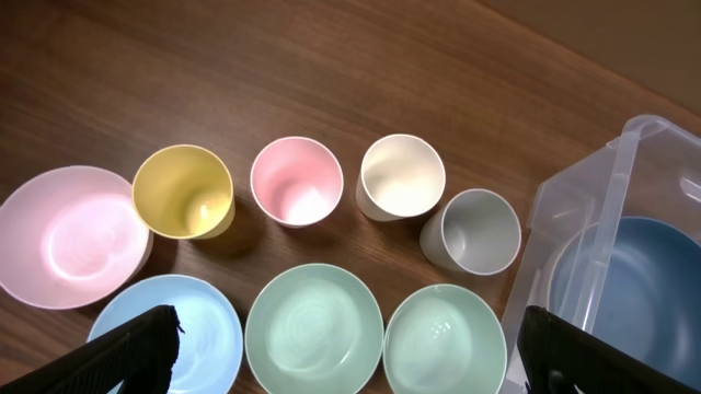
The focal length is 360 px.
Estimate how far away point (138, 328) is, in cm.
7.8
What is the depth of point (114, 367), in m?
0.07
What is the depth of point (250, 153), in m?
0.38
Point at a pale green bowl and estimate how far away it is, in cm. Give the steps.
Position in the image: (314, 327)
Opposite edges: (245, 328), (382, 328)
Apparent size = 382 - 245 = 137 px
True size: about 12.1 cm
Distance from the camera = focal length * true size / apparent size = 360 * 12.1 / 137 = 31.8 cm
